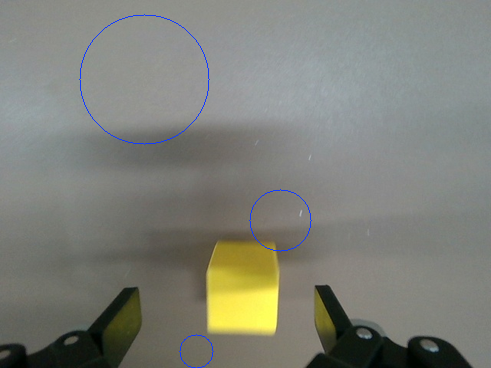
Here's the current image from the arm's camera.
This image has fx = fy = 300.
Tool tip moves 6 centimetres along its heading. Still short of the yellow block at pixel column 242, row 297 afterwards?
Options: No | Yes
No
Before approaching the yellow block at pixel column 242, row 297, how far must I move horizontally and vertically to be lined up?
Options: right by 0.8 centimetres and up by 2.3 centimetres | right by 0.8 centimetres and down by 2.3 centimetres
right by 0.8 centimetres and down by 2.3 centimetres
